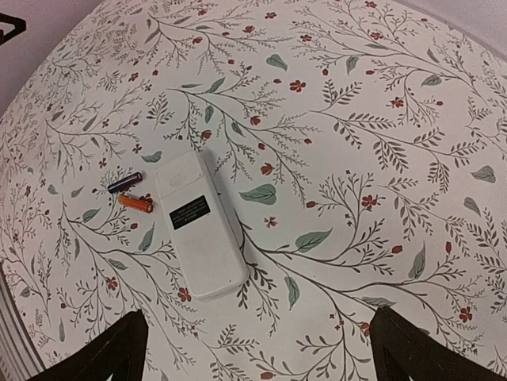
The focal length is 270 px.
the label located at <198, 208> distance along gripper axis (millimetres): 141
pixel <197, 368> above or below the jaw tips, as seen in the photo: below
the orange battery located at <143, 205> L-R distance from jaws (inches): 4 to the left
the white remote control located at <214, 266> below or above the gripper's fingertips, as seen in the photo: above
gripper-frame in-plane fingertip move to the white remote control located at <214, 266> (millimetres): 34 to the left and 59 down
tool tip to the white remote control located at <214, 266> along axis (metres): 0.10
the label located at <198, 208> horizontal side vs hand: left
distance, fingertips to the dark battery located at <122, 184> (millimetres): 240
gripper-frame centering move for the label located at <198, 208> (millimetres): 49 to the left and 25 down
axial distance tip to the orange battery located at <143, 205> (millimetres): 164
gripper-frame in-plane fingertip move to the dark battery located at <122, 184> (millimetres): 146 to the left and 23 down
